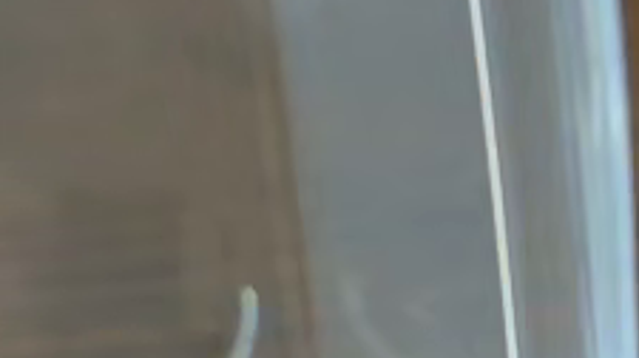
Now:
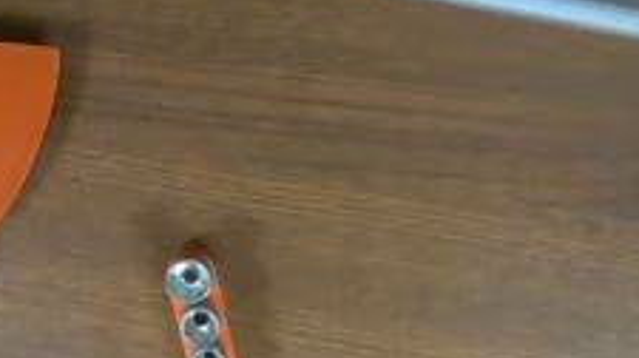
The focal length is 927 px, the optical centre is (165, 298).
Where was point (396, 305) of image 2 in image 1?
out of view
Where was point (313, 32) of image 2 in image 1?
out of view
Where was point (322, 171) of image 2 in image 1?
out of view
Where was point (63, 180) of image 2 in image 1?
out of view
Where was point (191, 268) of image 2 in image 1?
out of view
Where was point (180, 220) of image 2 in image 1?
out of view
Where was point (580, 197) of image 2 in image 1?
out of view
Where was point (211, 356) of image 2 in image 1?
out of view
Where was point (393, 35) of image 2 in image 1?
out of view
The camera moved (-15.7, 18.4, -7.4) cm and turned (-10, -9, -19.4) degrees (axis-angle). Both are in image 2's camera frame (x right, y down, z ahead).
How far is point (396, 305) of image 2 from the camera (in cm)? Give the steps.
In image 1: out of view, so can't triangulate
Estimated depth: about 33.3 cm
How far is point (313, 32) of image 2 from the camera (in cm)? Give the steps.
In image 1: out of view, so can't triangulate
Estimated depth: about 31.4 cm
